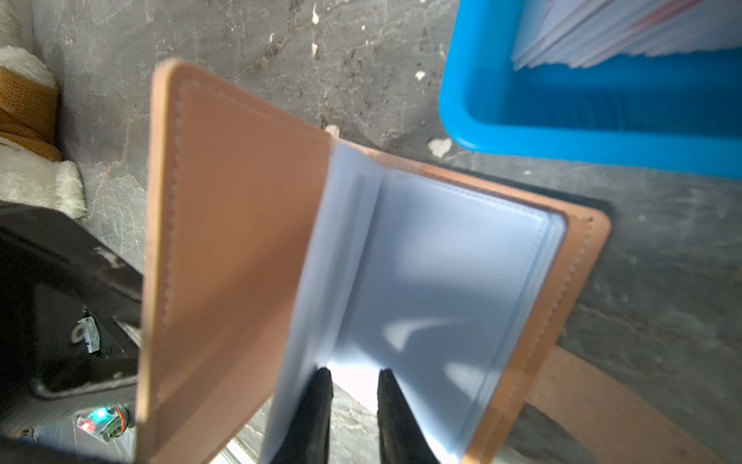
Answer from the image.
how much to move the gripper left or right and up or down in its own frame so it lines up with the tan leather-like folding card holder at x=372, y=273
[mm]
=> You'd move 5 millimetres right and 23 millimetres up.
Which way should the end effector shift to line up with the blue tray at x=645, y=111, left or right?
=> Right for the blue tray at x=645, y=111.
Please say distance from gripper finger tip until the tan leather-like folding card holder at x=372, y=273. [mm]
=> About 39 millimetres straight-line.
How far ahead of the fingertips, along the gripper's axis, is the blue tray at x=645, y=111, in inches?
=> Looks like 0.6 inches.
